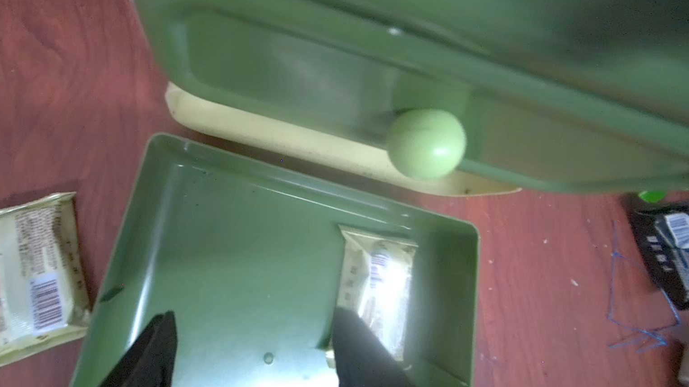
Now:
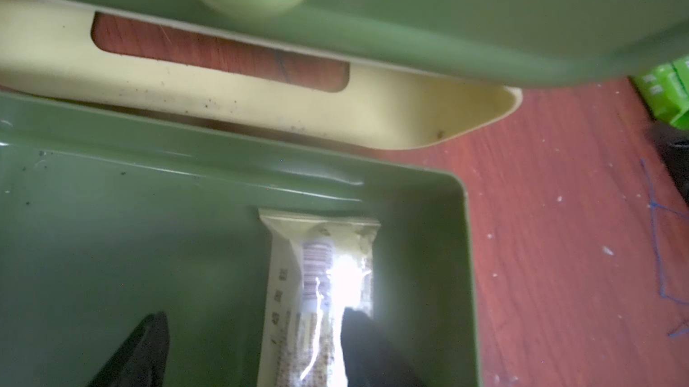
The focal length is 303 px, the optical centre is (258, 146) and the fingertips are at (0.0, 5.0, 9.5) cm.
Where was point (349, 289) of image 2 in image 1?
[396, 285]
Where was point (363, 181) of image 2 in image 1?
[410, 215]
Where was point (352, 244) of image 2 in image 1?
[400, 256]
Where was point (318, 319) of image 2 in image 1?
[376, 301]
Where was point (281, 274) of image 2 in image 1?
[352, 269]
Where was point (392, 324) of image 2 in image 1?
[420, 310]
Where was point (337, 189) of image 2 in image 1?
[392, 218]
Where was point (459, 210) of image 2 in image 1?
[473, 246]
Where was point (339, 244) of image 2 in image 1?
[393, 255]
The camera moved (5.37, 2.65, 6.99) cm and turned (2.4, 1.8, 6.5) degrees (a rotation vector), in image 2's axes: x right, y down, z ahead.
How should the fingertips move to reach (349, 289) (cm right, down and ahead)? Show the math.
Same point in image 1: (396, 285)
Lens distortion: small
Corrected for the turn = (396, 285) rotated by (-2.4, -1.8, -6.5) degrees = (403, 282)
Shift in x = 403 - 349 = 54 px
Pixels from centre = 403 - 258 = 145 px
Depth = (focal length * move right - pixels from centre * move ahead) / shift = (303 * 5.37 - 145 * 6.99) / 54 = (1627.11 - 1013.55) / 54 = 613.56 / 54 = 11.4 cm
Right of the camera ≈ 3.5 cm
Down from the camera ≈ 5.1 cm
Offset = (right, down, depth) - fingertips = (3.5, 5.1, 11.4) - (0.0, 5.0, 9.5) = (3.5, 0.1, 1.9) cm
If I closed now, would that point be between the fingertips? no
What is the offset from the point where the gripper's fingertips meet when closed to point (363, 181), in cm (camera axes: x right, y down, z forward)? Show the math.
Same point in image 1: (410, 215)
Lens distortion: small
Corrected for the turn = (410, 215) rotated by (-2.4, -1.8, -6.5) degrees = (407, 210)
Shift in x = 407 - 363 = 44 px
Pixels from centre = 407 - 258 = 149 px
Depth = (focal length * move right - pixels from centre * move ahead) / shift = (303 * 5.37 - 149 * 6.99) / 44 = (1627.11 - 1041.51) / 44 = 585.6 / 44 = 13.3 cm
Right of the camera = (x - centre x) * depth / focal length = (363 - 258) * 13.3 / 303 = 4.6 cm
Down from the camera = (y - centre y) * depth / focal length = (181 - 146) * 13.3 / 303 = 1.5 cm
Offset = (right, down, depth) - fingertips = (4.6, 1.5, 13.3) - (0.0, 5.0, 9.5) = (4.6, -3.5, 3.8) cm
If I closed now, would that point be between the fingertips? no
